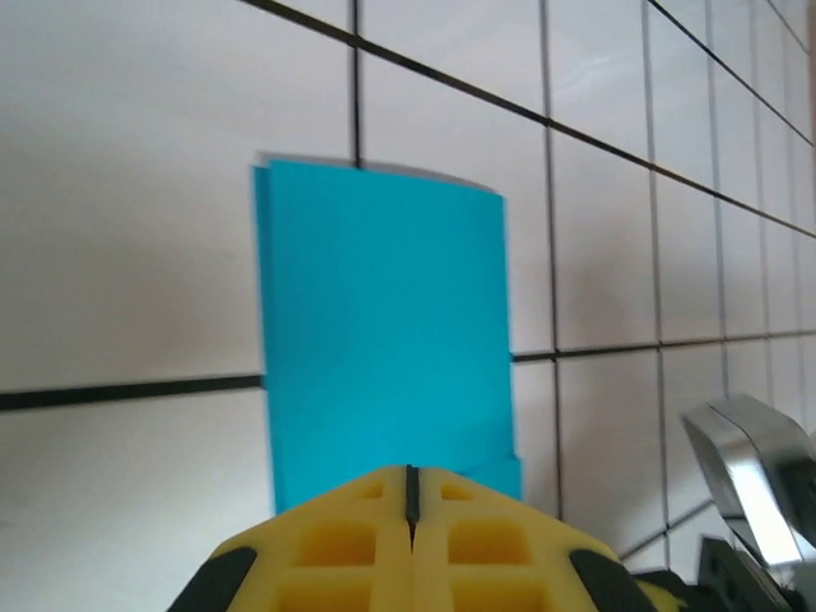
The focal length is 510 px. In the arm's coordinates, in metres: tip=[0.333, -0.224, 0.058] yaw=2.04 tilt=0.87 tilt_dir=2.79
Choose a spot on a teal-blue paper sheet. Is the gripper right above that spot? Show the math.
Teal-blue paper sheet: pixel (384, 277)
Going straight down, the gripper lands at: (284, 452)
Error right in the picture ≈ 0.032 m
Error up in the picture ≈ 0.050 m
Picture right, in the arm's axes = (cos(yaw), sin(yaw)) = (cos(2.04), sin(2.04)) = (-0.452, 0.892)
Picture up, in the arm's axes = (-sin(yaw), cos(yaw)) = (-0.892, -0.452)
Move = error right · picture right + error up · picture up = 0.032 · (-0.452, 0.892) + 0.050 · (-0.892, -0.452) = (-0.059, 0.006) m
Goal = tip + move = (0.333, -0.224) + (-0.059, 0.006) = (0.274, -0.218) m
Length of the move = √((-0.059)² + 0.006²) = 0.059 m
Lined up (within 0.02 m)? 0.059 ≥ 0.02, so no
